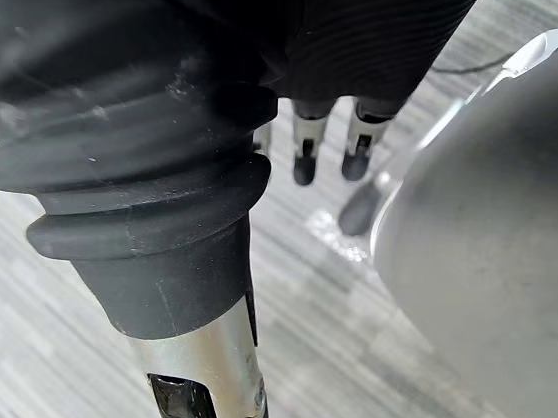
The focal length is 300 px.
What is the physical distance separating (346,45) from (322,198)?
1.724 feet

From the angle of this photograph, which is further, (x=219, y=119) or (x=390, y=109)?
(x=390, y=109)

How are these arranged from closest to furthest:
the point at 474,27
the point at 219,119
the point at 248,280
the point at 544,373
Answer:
the point at 219,119
the point at 248,280
the point at 544,373
the point at 474,27

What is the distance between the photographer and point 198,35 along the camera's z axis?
5.1 centimetres

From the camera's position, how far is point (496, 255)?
122 millimetres

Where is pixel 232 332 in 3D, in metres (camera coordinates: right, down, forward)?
(-0.013, 0.033, 0.081)

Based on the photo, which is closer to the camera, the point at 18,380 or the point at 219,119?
the point at 219,119

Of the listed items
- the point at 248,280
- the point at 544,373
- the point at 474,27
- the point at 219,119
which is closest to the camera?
the point at 219,119

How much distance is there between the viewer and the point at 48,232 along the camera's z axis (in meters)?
0.059

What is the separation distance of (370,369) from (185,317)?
0.630 m

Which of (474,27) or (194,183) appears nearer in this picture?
(194,183)

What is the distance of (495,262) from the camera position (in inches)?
4.84

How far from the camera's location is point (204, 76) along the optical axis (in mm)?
56

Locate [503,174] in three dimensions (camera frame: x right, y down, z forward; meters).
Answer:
(0.081, -0.012, 0.115)

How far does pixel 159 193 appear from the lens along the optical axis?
5.9 centimetres

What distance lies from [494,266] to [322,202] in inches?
18.93

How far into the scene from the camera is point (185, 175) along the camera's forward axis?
6.1 centimetres

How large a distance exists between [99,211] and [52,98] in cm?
2.2

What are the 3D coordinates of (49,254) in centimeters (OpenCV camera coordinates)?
(-4.9, 1.0, 6.1)

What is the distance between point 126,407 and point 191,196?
818 millimetres

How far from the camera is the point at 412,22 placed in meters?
0.084

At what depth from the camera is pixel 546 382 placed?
0.410 ft

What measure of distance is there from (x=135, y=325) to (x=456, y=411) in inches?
28.60
